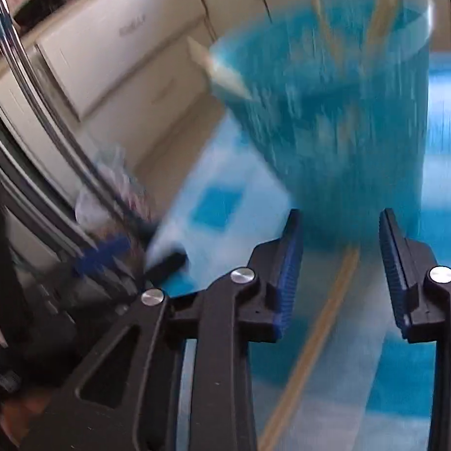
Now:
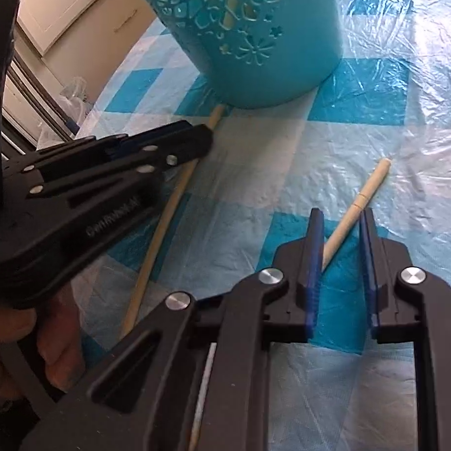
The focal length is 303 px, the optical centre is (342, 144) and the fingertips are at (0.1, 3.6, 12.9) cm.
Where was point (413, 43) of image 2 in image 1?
out of view
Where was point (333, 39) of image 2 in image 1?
[417, 196]
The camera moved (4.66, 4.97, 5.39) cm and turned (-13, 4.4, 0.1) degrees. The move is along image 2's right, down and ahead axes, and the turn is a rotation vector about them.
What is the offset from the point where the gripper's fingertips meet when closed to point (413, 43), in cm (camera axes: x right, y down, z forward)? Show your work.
In image 1: out of view, so can't triangulate
Depth by eye: about 19.6 cm
Right of the camera: about 4.9 cm
Down from the camera: about -7.0 cm
From the fingertips = (right, down, depth) - fingertips = (4.9, -7.0, 19.6) - (0.1, 3.6, 12.9) = (4.8, -10.6, 6.7) cm
Would the fingertips close on that exact spot? no
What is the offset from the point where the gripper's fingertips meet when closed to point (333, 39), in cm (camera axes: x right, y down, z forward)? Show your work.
In image 1: (417, 196)
Lens distortion: too large to triangulate
Depth by eye: about 17.8 cm
Right of the camera: about -0.5 cm
Down from the camera: about -6.5 cm
From the fingertips = (right, down, depth) - fingertips = (-0.5, -6.5, 17.8) - (0.1, 3.6, 12.9) = (-0.6, -10.1, 4.9) cm
Would the fingertips close on that exact spot? no
